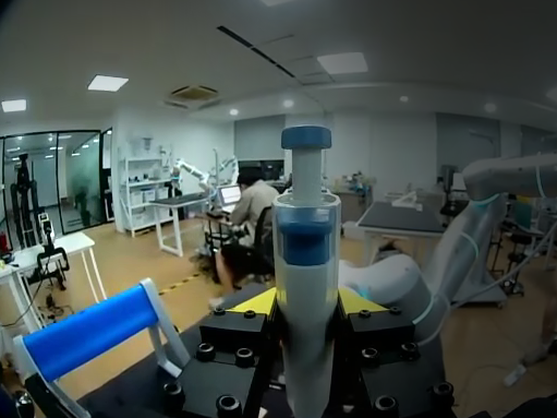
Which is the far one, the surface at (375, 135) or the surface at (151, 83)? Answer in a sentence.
The more distant is the surface at (375, 135).

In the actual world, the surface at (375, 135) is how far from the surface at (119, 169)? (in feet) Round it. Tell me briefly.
Just about 18 ft.

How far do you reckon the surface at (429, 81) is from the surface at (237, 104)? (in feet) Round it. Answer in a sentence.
I get 12 ft.

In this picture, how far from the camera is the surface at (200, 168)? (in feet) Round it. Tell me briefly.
Somewhere near 18 ft.

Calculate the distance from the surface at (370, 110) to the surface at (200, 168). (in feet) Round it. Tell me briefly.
roughly 14 ft

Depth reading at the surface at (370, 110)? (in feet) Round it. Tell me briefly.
Depth: 15 ft.

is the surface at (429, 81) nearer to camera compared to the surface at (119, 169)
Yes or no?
Yes

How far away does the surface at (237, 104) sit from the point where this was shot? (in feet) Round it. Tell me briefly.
15 ft, roughly.

